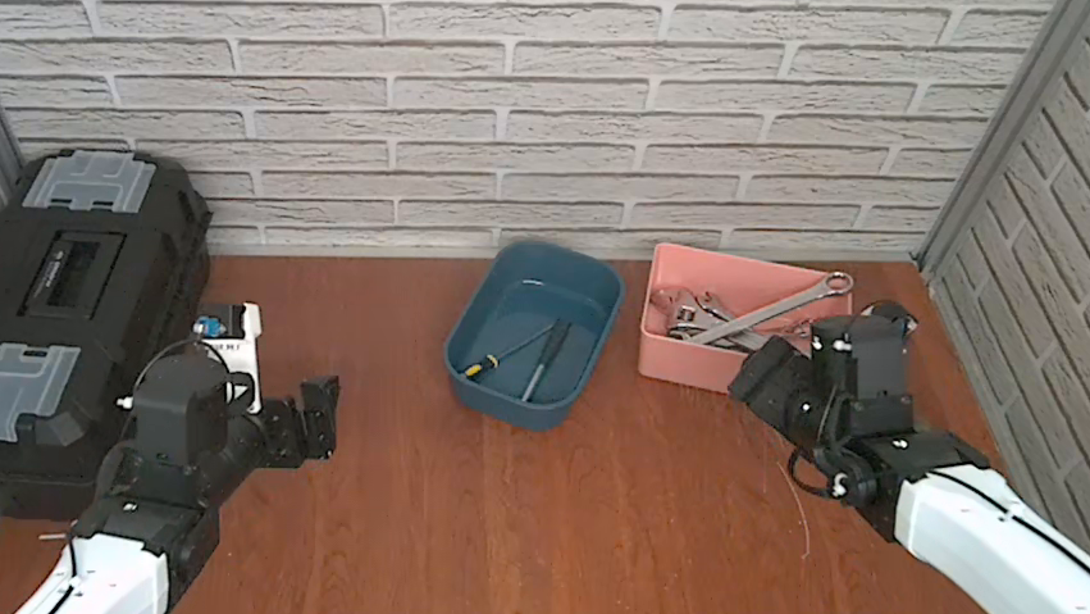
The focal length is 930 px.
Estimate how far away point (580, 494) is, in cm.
101.0
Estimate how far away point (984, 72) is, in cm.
105.6
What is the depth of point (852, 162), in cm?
116.2
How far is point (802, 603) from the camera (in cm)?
93.2
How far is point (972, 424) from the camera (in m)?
1.07
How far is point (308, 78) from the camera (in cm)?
106.9
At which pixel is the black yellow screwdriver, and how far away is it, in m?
(487, 360), 1.104 m
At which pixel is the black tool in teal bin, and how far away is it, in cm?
(547, 332), 114.5 cm
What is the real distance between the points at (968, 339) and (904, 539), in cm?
71.3
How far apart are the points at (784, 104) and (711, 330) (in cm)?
27.8
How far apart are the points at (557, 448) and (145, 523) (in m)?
0.53
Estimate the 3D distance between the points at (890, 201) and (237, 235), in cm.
86.0
